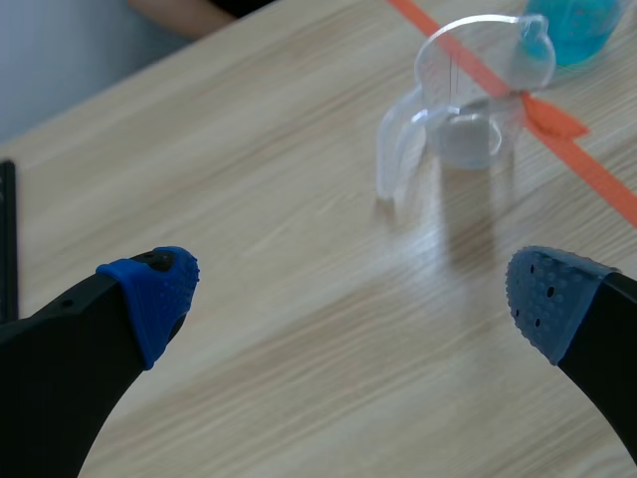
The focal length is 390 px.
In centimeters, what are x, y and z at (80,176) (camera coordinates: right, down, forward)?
(-26.8, -7.9, 43.1)

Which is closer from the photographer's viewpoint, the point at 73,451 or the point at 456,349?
the point at 73,451

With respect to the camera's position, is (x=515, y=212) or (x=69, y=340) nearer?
(x=69, y=340)

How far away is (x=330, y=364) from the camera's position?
291 mm

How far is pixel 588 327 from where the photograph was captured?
81mm

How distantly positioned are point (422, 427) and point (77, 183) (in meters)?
0.422

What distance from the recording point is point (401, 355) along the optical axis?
0.285 meters

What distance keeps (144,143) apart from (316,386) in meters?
0.326

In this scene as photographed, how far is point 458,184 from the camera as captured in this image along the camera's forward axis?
335 millimetres

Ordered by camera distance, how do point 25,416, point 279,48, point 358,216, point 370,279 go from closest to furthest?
point 25,416 < point 370,279 < point 358,216 < point 279,48

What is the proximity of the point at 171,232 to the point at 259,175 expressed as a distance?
100 mm

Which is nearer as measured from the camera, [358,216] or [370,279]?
[370,279]

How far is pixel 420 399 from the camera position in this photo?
27.0 cm

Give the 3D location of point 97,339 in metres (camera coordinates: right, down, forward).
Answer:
(-0.045, 0.018, 0.077)

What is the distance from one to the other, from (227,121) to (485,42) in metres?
0.260

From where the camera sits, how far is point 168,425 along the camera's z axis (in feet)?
0.969

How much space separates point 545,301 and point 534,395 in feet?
0.670

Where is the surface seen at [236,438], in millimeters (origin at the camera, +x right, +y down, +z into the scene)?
(-62, 139, 282)

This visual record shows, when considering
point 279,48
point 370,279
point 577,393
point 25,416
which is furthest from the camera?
point 279,48

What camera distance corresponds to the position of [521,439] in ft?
0.812

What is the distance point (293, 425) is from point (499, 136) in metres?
0.296

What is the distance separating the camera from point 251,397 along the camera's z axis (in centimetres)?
29.2

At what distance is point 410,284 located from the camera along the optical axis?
306mm
